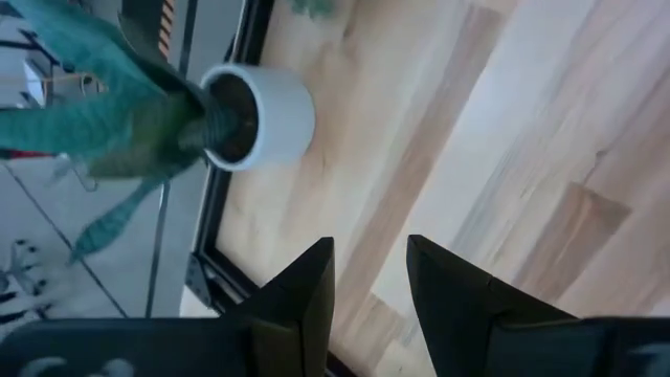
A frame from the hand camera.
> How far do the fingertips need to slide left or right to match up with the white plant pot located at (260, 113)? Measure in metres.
left: 0.078m
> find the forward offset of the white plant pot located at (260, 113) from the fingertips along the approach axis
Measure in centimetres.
about 20.1cm
